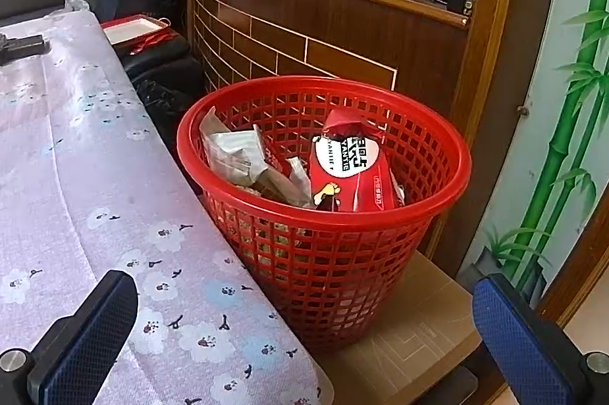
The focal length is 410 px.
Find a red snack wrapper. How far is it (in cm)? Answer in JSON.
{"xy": [350, 173], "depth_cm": 29.7}
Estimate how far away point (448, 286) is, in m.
0.391
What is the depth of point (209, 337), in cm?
17.8
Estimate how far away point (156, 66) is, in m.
1.157
